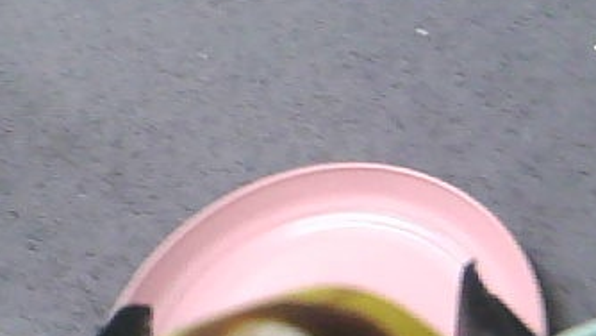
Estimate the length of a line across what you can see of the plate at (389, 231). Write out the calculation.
Real span ≈ 17.6 cm
Opposite edges: (160, 248), (524, 252)
Span in the image = √((524 − 160)² + (252 − 248)²) = 364 px
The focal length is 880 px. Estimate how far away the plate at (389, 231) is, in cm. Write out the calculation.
Depth = focal length × real span ÷ span in the image = 880 × 17.6 ÷ 364 = 42.5 cm
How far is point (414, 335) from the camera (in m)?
0.088
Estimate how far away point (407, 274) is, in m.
0.411
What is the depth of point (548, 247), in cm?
40.6
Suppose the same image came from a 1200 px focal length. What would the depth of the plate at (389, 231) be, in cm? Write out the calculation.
Depth = focal length × real span ÷ span in the image = 1200 × 17.6 ÷ 364 = 58.0 cm
